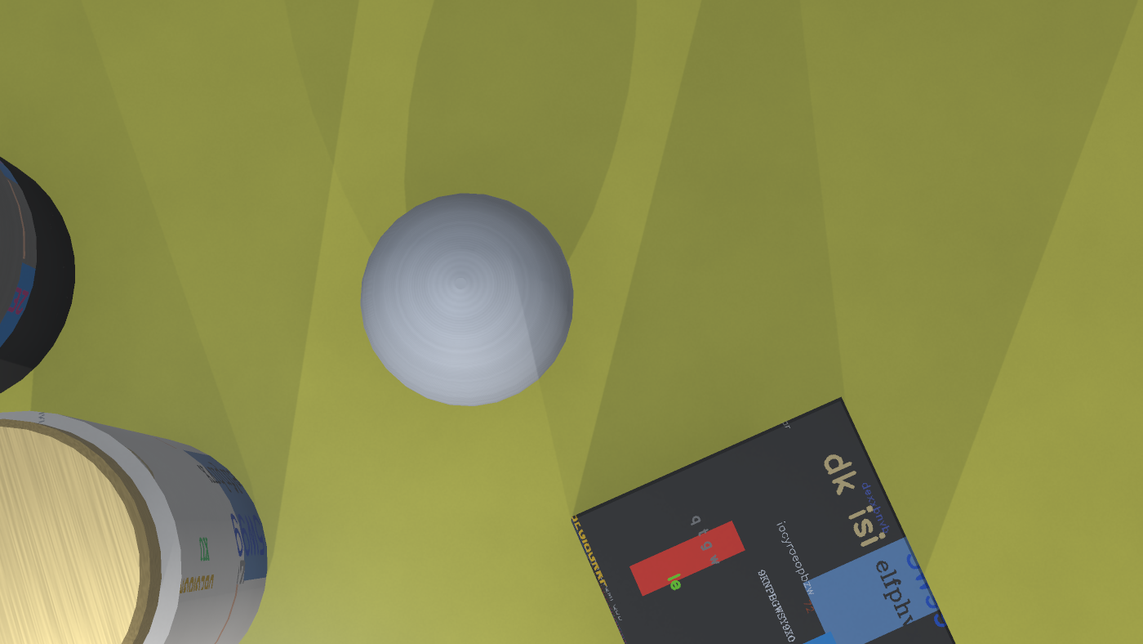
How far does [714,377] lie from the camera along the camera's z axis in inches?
21.31

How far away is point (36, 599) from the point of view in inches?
15.36

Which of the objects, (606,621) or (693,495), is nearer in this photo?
(693,495)

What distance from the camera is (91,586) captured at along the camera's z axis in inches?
15.38

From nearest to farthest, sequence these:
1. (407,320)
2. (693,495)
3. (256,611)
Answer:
(693,495)
(407,320)
(256,611)

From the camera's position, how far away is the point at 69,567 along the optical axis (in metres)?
0.391

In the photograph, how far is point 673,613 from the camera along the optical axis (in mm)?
371

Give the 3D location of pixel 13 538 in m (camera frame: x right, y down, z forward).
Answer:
(-0.134, 0.052, 0.392)

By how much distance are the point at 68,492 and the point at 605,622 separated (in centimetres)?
20.0

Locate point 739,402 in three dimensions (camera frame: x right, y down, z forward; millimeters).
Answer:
(56, 27, 540)

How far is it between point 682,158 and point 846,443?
0.641ft

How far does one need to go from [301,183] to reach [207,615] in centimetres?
16.3

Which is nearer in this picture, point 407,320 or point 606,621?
point 407,320

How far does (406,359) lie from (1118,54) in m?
0.266

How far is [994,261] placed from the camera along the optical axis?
1.793ft

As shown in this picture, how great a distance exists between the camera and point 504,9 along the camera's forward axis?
0.557 meters

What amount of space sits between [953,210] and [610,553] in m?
0.231

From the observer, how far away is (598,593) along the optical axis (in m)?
0.532

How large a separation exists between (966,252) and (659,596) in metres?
0.225

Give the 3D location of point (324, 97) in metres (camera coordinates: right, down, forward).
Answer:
(-0.084, -0.076, 0.553)

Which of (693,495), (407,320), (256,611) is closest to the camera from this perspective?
(693,495)

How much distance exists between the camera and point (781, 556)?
373mm

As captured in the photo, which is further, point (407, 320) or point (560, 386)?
point (560, 386)
